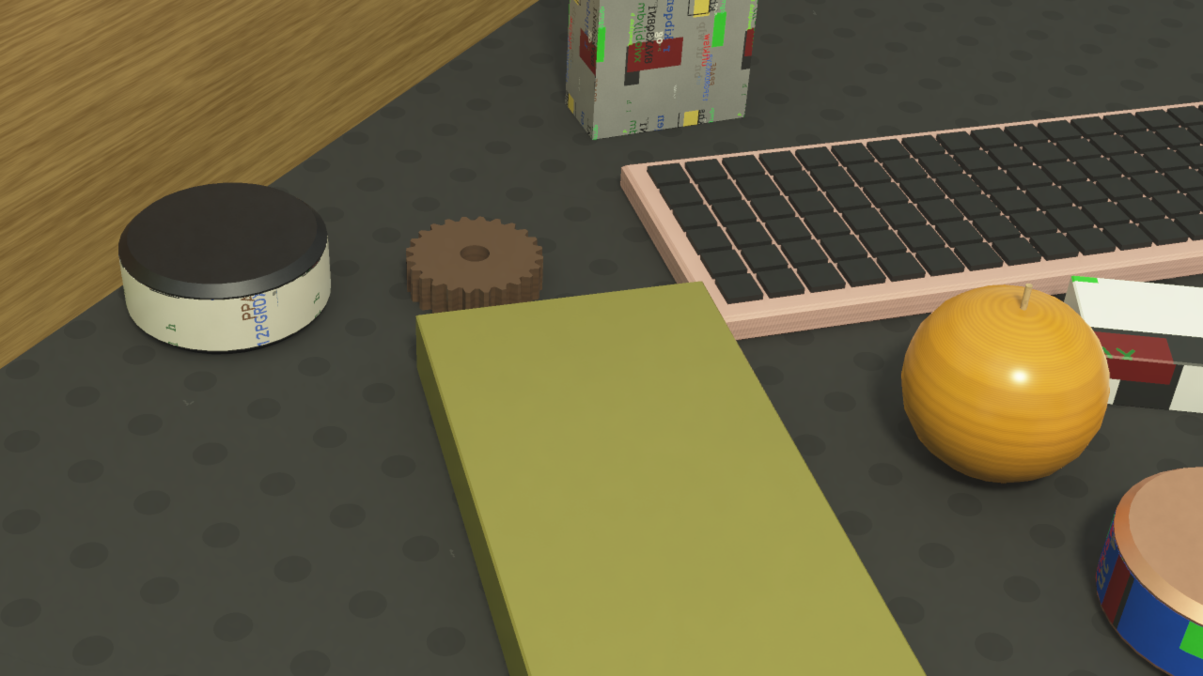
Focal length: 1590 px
How far does the gear at (x=473, y=266) lie from the point of view of this shot?
[A] 12.6 inches [B] 26.8 inches

B

the depth at the can at (x=225, y=268)?
[A] 16.1 inches [B] 39.0 inches [C] 25.1 inches [D] 10.4 inches

C

Of the two, pixel (x=901, y=225) and pixel (x=786, y=474), which is closest to the camera?
[A] pixel (x=786, y=474) [B] pixel (x=901, y=225)

A

